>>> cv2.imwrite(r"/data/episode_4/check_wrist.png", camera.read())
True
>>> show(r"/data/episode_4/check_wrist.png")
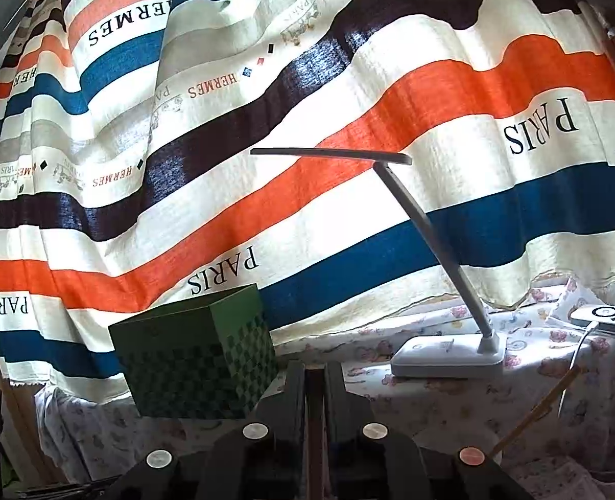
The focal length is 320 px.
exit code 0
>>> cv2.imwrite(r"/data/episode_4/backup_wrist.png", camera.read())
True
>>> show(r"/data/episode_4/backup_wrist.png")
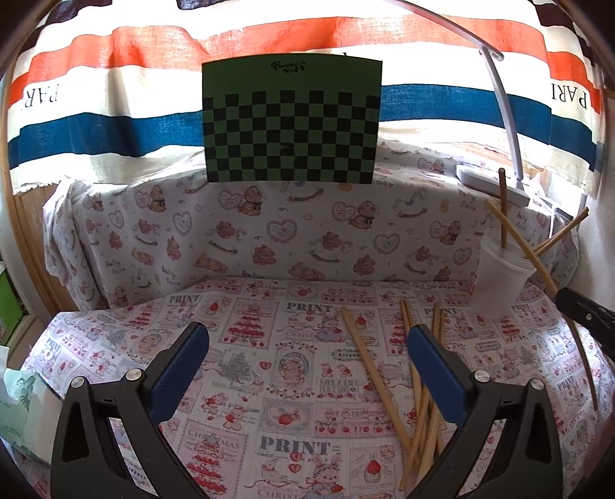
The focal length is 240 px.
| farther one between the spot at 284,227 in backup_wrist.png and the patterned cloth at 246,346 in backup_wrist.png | The spot at 284,227 in backup_wrist.png |
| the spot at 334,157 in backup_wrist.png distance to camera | 21.4 cm |
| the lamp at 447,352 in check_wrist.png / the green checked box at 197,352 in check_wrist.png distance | 27.1 cm |
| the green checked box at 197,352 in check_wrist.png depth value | 30.8 cm |
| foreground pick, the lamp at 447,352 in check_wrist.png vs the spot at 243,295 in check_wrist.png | The lamp at 447,352 in check_wrist.png |
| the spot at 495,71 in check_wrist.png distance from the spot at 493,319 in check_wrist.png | 32.1 cm |
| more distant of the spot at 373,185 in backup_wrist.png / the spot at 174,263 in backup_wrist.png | The spot at 174,263 in backup_wrist.png |
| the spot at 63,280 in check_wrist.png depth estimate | 38.7 cm |
